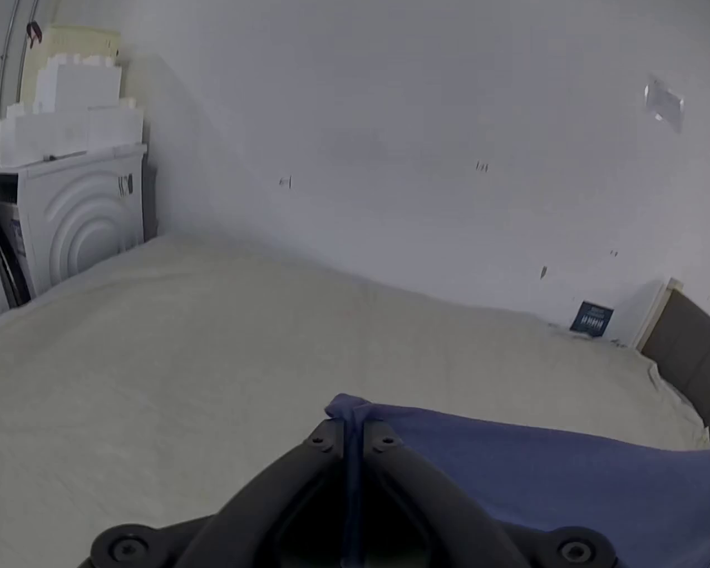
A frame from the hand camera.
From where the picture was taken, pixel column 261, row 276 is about 941 millimetres away.
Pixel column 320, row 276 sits 1043 millimetres from the camera.
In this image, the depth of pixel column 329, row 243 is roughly 1131 millimetres.
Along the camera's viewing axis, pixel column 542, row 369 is 759 millimetres out.
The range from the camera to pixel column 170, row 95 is 993 millimetres.
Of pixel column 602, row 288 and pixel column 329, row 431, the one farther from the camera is pixel column 602, row 288.
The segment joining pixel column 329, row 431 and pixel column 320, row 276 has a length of 951 millimetres.
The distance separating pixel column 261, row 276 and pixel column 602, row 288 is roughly 1258 millimetres.
